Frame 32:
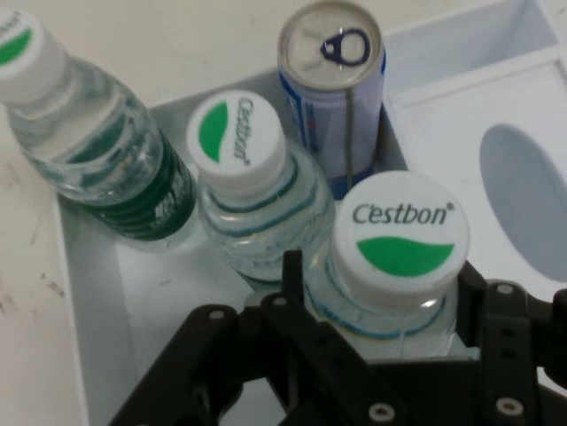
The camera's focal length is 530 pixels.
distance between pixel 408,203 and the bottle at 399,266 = 19 mm
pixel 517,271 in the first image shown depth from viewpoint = 263 mm
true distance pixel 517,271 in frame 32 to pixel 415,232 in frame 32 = 146 mm
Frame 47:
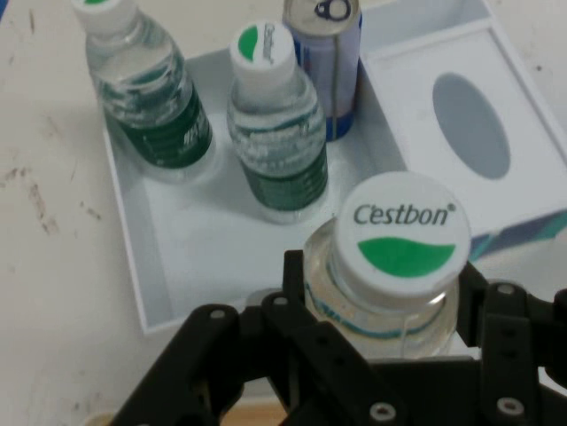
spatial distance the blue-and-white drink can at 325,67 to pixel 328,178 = 105 mm
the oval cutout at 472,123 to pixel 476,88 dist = 28 mm
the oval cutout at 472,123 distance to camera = 367 mm
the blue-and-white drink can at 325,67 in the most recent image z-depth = 357 mm
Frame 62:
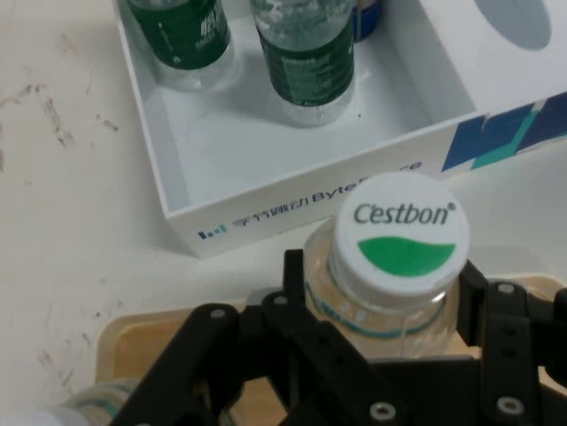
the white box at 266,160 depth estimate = 397 mm
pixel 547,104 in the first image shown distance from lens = 287 mm
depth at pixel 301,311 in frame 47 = 137 mm
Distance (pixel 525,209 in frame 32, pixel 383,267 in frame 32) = 166 mm
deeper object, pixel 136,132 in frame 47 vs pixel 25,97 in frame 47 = pixel 25,97 in frame 47
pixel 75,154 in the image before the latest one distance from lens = 464 mm
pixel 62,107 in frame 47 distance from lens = 484 mm
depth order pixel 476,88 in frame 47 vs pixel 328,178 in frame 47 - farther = pixel 328,178 in frame 47
